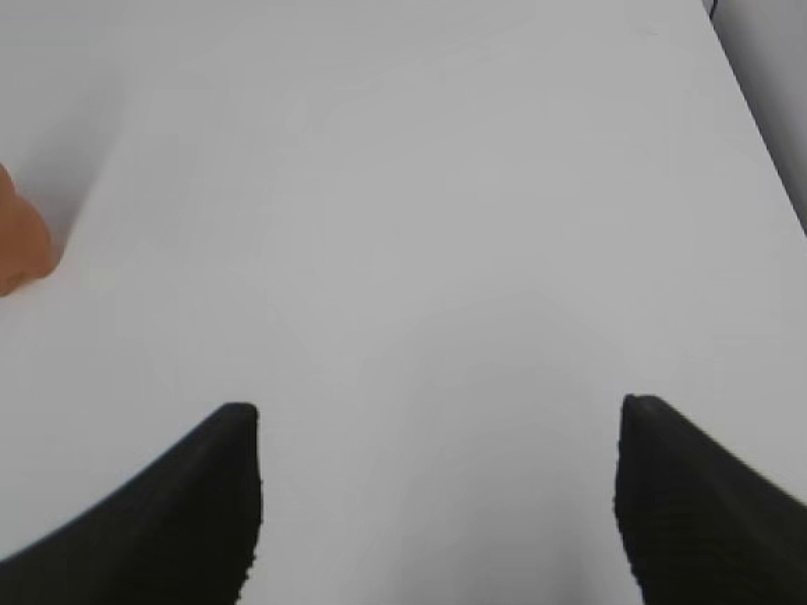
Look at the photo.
Prompt: From the tips of the fingers, how far forward along the approach axis is the bottle at (18, 243)? Roughly is fine. Answer in a sentence.
Response: I'd say 0.31m.

